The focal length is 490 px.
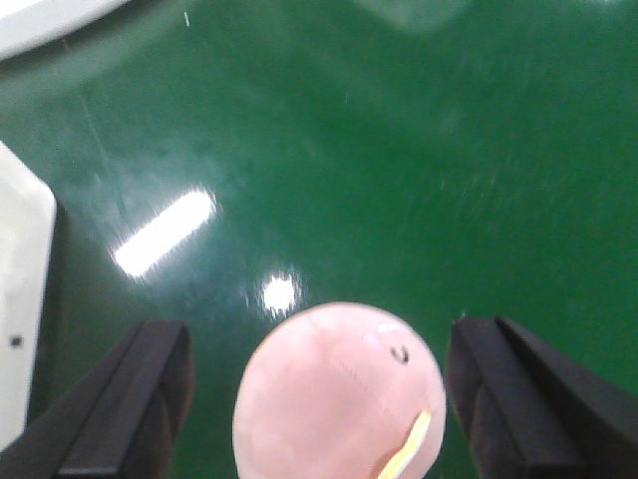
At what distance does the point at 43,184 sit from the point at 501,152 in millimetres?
283

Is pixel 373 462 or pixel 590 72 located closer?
pixel 373 462

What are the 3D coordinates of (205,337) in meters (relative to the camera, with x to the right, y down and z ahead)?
(-0.061, 0.061, 0.263)

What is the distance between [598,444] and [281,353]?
14.4cm

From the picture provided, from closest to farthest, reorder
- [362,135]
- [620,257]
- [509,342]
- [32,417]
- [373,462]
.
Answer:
[509,342]
[373,462]
[32,417]
[620,257]
[362,135]

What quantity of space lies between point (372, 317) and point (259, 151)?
155mm

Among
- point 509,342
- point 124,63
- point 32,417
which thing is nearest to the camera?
point 509,342

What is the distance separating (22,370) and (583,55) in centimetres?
39.8

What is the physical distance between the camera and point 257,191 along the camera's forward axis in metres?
0.305

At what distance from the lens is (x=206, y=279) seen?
10.96 inches

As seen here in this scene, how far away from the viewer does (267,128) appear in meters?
0.329

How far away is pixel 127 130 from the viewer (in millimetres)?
332

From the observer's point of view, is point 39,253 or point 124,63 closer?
point 39,253

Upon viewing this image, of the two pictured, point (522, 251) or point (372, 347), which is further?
point (522, 251)

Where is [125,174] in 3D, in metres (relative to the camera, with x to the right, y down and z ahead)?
(-0.124, -0.032, 0.315)

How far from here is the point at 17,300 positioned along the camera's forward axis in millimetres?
263

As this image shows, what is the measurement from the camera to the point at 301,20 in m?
0.378

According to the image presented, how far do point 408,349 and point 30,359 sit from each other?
19.8 cm

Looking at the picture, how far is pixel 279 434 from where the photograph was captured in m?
0.180

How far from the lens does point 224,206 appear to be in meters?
0.301

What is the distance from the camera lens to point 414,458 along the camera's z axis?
7.59 inches

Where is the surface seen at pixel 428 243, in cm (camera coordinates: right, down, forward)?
(6.2, 1.1, 28.3)
